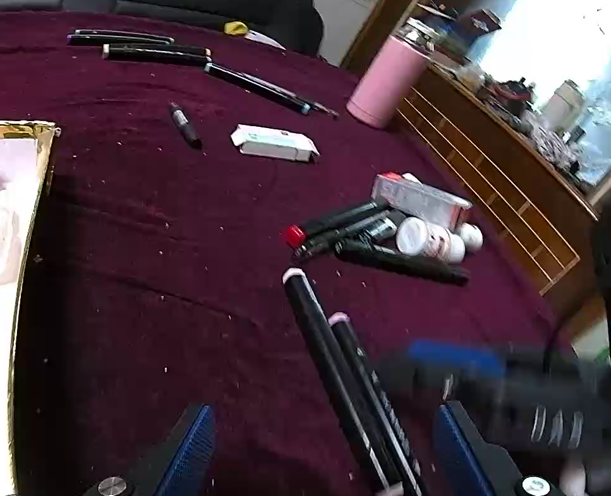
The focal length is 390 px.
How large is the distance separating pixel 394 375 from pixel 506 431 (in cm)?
7.9

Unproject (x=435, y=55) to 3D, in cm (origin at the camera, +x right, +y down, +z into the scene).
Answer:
(44.5, -70.3, 120.4)

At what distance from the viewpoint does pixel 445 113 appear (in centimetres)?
115.4

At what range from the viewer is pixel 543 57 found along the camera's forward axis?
1034 millimetres

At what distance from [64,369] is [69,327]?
23mm

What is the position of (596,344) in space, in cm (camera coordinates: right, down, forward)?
(81.0, 23.4, 83.2)

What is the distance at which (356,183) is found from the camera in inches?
16.00

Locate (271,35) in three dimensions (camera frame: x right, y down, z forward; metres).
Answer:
(-0.143, -0.879, 1.416)

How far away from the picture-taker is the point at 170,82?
1.331ft

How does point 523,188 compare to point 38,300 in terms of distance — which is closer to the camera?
point 38,300

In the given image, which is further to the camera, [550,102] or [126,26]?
[550,102]

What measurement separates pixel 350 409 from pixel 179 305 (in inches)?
4.24

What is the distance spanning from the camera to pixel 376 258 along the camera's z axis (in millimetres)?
306

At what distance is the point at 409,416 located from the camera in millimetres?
213

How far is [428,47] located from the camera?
1.608ft

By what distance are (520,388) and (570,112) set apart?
1233 mm

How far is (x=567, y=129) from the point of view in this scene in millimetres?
968

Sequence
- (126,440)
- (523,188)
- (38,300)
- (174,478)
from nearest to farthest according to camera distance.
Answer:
(174,478) < (126,440) < (38,300) < (523,188)

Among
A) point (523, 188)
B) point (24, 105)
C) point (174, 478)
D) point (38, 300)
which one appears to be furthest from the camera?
point (523, 188)

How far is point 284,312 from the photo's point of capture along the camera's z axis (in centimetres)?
23.2

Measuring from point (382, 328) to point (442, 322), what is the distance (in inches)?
2.76

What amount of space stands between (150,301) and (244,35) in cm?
137.8
